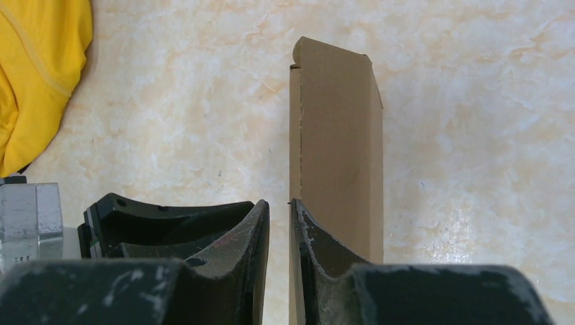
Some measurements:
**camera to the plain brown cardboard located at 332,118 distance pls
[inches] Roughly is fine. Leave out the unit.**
8

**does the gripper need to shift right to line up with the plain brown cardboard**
Yes.

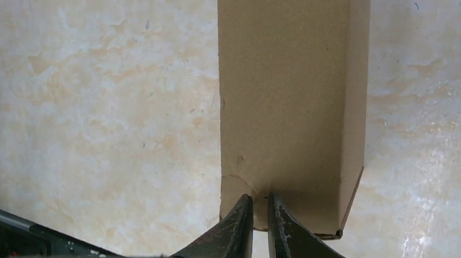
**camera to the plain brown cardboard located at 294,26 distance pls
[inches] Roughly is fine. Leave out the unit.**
5

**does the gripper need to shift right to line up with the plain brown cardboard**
Yes.

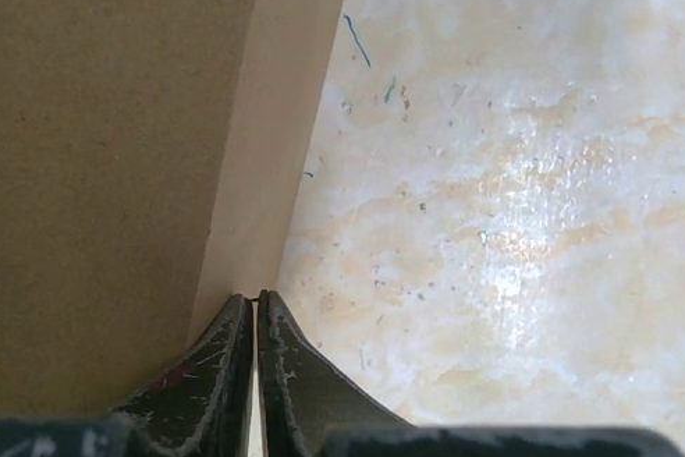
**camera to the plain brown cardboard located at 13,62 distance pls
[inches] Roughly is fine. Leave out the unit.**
4

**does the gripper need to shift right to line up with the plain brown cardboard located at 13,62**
No.

